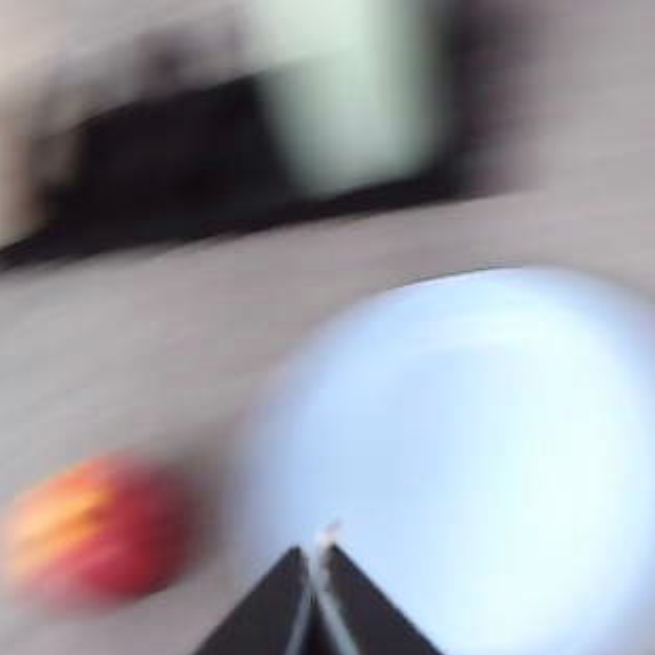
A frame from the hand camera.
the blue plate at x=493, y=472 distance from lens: 43 centimeters
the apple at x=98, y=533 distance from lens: 45 centimeters
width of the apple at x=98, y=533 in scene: 7 centimeters
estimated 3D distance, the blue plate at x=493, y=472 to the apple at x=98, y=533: 19 centimeters
